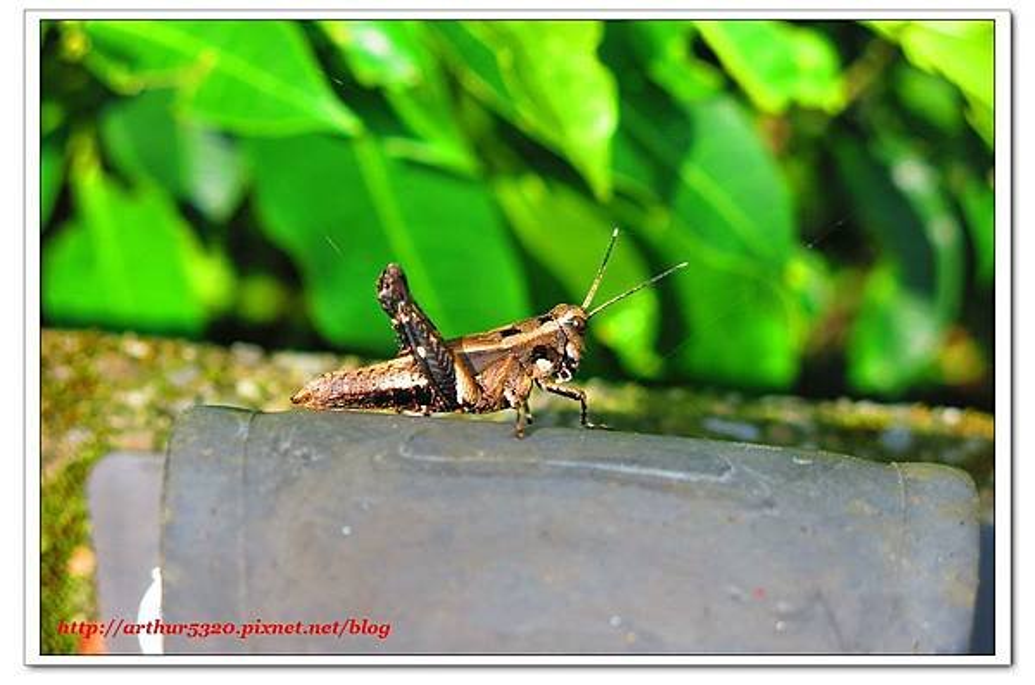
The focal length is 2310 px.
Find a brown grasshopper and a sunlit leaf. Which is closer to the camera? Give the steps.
Brown grasshopper: at (468, 358), depth ≈ 22.1 cm
Sunlit leaf: at (721, 238), depth ≈ 30.7 cm
Depths: 22.1 < 30.7
Closer to the camera: brown grasshopper
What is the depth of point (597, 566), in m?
0.202
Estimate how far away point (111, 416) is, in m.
0.285
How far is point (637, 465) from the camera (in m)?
0.201
